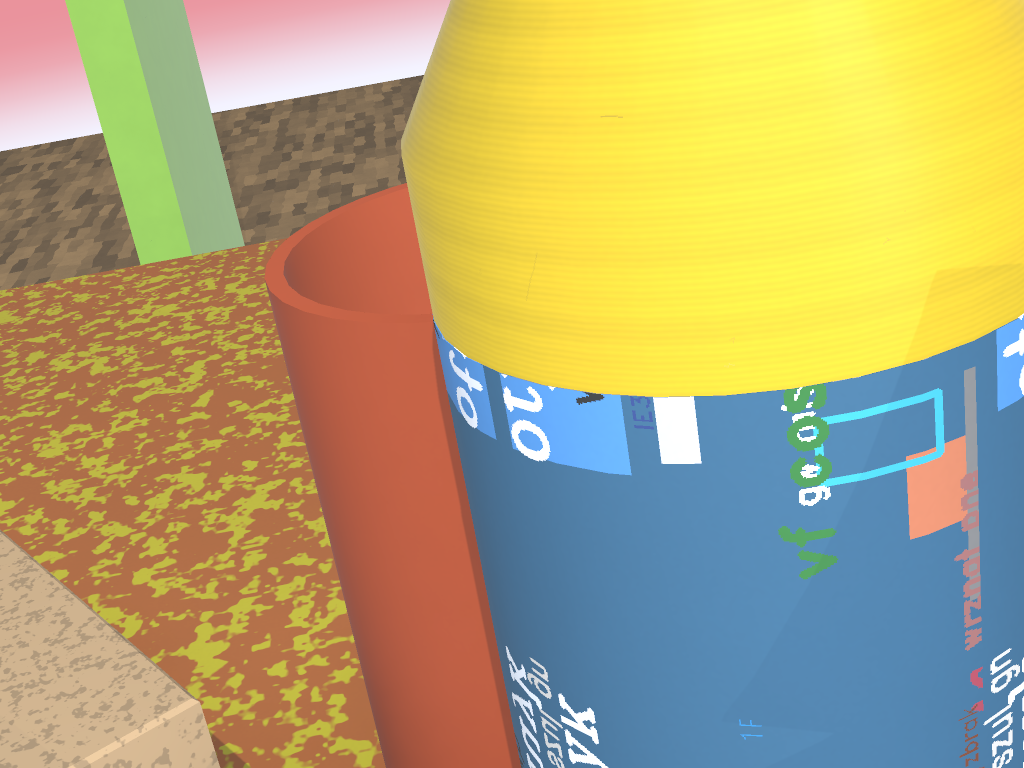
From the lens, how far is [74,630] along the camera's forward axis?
24.5 centimetres

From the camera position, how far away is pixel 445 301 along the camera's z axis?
0.473 ft

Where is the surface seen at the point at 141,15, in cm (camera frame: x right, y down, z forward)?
(-60.3, -60.0, 229.8)

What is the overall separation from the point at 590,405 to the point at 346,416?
8.3 centimetres

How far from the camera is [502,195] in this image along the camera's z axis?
5.01 inches

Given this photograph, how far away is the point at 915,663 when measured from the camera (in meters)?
0.139

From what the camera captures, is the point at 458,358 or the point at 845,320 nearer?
the point at 845,320

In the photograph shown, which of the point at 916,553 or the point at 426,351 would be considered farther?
the point at 426,351

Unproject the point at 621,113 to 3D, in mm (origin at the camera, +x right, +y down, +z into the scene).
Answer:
(9, -23, 121)

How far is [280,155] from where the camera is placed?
3.867 m

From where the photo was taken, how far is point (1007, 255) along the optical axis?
0.419ft

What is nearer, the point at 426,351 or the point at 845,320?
the point at 845,320

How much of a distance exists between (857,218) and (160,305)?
43.0 centimetres

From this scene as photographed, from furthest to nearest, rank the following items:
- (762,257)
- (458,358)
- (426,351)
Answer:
1. (426,351)
2. (458,358)
3. (762,257)

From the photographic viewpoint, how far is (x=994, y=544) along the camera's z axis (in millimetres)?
139

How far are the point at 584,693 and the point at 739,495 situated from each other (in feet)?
0.109

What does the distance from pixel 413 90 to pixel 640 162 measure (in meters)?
4.320

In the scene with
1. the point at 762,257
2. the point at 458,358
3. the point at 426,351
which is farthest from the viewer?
the point at 426,351

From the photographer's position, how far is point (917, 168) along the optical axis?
119mm

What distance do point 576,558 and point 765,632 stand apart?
0.065 ft

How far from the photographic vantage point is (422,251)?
0.488 ft

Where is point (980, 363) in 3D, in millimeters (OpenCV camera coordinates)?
(43, -2, 129)

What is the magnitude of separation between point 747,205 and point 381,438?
0.098 metres
